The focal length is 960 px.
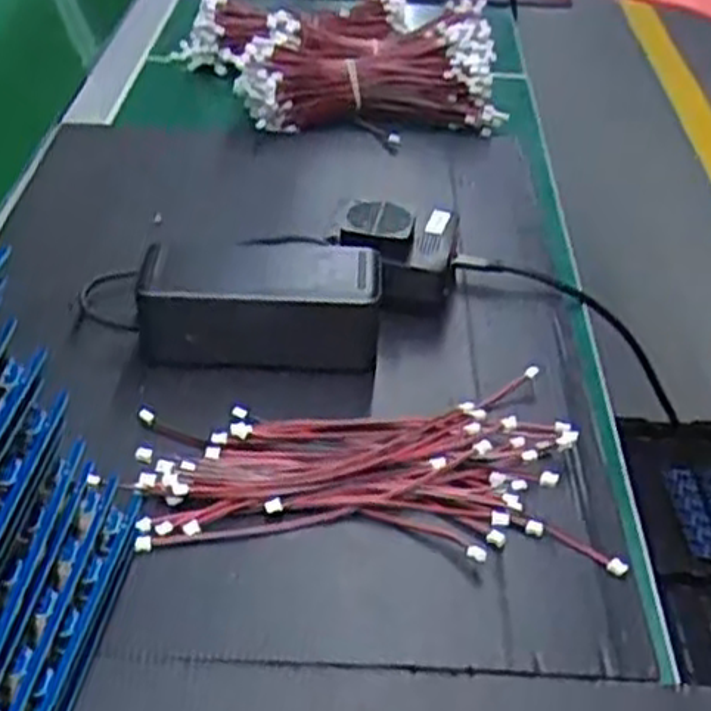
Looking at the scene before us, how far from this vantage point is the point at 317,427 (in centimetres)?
48.0

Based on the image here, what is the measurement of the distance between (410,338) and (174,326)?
13.2 centimetres

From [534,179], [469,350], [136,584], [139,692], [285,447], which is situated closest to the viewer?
[139,692]

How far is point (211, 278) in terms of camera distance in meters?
0.51

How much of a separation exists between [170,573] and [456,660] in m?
0.13

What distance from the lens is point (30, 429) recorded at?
1.135 ft

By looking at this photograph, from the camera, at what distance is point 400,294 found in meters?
0.55

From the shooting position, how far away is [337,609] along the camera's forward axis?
15.64 inches

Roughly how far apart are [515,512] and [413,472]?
0.05m

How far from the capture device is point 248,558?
1.372 feet

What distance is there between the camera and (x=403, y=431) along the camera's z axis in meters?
0.48

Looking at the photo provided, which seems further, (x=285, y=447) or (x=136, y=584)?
(x=285, y=447)

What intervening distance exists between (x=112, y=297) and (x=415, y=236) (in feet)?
0.58

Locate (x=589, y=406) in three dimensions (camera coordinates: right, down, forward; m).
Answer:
(0.123, 0.027, 0.511)

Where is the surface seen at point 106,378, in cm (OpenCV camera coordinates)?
(-12.9, 1.2, 49.2)

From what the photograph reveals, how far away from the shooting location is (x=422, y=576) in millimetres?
416

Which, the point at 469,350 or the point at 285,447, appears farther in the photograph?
the point at 469,350

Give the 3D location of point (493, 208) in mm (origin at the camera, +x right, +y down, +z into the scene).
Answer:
(99, -106, 703)

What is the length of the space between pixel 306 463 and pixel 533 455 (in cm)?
11.0

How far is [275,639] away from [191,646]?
3.4 cm

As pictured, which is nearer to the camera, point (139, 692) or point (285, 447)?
point (139, 692)

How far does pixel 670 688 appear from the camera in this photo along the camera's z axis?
14.65 inches

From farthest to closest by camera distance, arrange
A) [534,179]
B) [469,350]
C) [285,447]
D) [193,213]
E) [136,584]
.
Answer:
[534,179] > [193,213] > [469,350] > [285,447] > [136,584]
